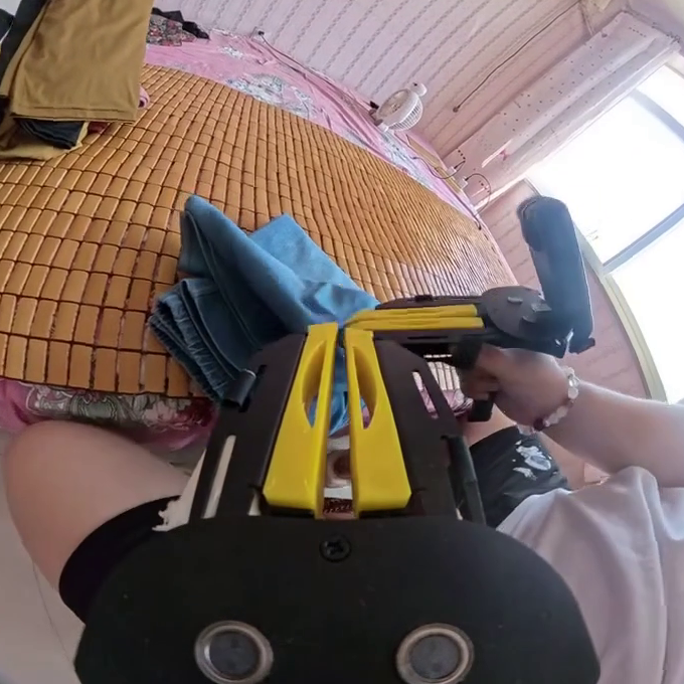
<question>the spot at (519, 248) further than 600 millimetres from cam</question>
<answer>yes</answer>
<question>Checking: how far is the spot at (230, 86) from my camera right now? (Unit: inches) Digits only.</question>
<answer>20.0</answer>
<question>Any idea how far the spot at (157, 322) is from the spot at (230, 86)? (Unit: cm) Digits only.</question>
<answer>71.9</answer>
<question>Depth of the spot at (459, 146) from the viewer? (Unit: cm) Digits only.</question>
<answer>166.5</answer>
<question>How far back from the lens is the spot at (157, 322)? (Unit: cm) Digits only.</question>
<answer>20.9</answer>
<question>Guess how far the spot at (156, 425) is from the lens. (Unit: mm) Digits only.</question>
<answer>222</answer>
